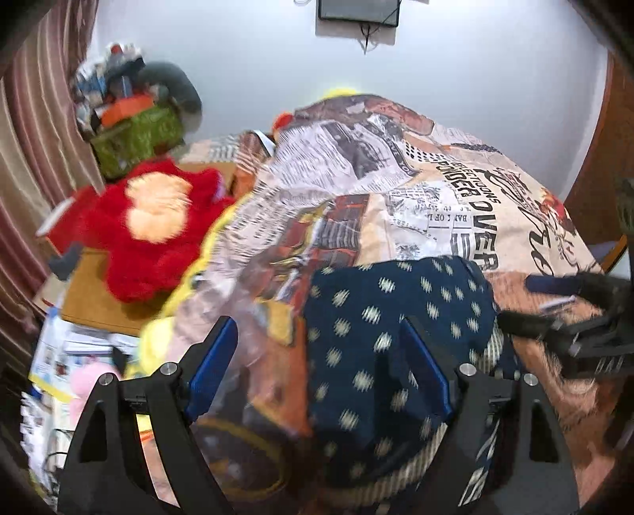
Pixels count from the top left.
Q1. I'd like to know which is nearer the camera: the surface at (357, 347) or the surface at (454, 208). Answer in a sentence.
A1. The surface at (357, 347) is closer to the camera.

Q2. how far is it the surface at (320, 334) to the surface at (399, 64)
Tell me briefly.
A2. About 141.0 cm, straight-line.

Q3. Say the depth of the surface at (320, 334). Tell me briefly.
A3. About 16.8 cm.

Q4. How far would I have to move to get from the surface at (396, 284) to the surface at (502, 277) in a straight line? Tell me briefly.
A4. Somewhere around 21.6 cm.

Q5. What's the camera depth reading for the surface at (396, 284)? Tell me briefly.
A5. Around 17.9 cm.

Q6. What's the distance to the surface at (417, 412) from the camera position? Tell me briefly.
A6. 11.6 cm or so.

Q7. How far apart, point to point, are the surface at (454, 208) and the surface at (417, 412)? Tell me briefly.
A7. 28.6 cm or so.

